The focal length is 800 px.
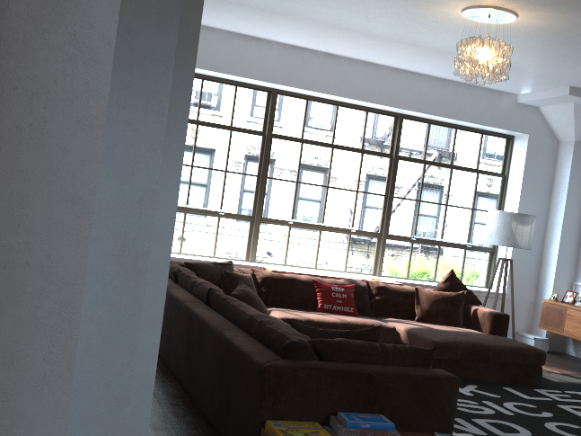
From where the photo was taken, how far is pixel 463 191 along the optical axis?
31.7 feet

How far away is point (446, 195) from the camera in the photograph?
959 centimetres

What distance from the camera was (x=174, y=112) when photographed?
334 cm

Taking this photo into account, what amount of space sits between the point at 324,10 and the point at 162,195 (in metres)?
4.01

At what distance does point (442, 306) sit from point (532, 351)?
3.71ft

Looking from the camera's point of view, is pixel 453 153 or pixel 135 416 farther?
pixel 453 153

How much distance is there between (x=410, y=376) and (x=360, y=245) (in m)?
5.51

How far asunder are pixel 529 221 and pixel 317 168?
246cm

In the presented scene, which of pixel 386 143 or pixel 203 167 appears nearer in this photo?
pixel 203 167

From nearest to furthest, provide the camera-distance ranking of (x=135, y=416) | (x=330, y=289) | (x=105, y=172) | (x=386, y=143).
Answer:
(x=105, y=172), (x=135, y=416), (x=330, y=289), (x=386, y=143)

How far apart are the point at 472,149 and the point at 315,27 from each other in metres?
3.08

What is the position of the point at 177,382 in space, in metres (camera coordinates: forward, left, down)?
(5.40, 0.76, 1.11)

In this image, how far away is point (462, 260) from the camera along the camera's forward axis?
974cm

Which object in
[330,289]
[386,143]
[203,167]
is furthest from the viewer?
[386,143]

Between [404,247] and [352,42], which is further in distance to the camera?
[404,247]

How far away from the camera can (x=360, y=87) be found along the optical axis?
880 cm

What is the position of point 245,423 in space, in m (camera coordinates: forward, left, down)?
(3.73, 0.21, 0.97)

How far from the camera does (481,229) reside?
32.1ft

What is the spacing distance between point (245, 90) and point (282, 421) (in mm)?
5749

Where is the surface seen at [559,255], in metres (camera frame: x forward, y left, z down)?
(9.39, -3.23, 0.45)

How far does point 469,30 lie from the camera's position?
6.80m

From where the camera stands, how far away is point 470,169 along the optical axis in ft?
31.7

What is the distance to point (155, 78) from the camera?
8.73ft
